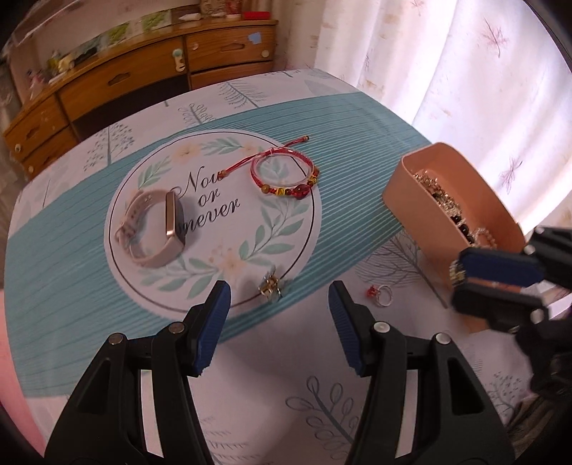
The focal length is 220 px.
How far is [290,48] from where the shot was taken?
0.594m

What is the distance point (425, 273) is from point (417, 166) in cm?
12.4

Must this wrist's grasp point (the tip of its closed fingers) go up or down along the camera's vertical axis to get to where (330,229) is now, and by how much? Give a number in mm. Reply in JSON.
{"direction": "up", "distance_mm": 30}

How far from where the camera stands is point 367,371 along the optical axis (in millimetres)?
61

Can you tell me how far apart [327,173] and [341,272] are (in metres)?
0.101

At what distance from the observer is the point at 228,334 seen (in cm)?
13.0

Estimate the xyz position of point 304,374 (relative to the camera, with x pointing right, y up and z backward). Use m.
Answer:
(0.016, -0.098, -0.119)

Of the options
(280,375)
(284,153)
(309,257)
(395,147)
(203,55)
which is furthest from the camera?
(203,55)

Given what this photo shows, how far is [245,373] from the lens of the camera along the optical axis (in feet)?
0.383

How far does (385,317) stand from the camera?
0.461ft

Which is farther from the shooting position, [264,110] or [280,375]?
[264,110]

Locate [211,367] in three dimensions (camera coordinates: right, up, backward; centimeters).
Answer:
(-4.5, -9.3, -11.6)

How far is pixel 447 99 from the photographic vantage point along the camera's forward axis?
0.263 meters

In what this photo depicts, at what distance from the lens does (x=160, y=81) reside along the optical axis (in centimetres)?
57.0

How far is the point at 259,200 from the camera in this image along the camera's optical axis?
187 millimetres

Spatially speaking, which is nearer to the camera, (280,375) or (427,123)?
(280,375)

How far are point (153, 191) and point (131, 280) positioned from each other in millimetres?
77

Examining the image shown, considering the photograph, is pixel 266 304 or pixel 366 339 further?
pixel 266 304

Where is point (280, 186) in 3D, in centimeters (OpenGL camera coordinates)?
(0.0, 3.5, -19.7)

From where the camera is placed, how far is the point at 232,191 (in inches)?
7.49

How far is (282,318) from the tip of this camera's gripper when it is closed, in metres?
0.030

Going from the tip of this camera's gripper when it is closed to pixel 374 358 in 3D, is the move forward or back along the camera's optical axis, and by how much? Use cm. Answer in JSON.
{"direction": "back", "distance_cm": 6.9}

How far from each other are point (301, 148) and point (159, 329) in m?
0.216

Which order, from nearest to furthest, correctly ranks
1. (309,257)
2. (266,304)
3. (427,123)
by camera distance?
(266,304), (309,257), (427,123)

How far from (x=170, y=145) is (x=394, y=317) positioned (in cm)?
28.3

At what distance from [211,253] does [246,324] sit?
0.193ft

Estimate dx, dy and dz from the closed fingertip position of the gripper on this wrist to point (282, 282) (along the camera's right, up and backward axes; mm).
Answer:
(2, -6, -21)
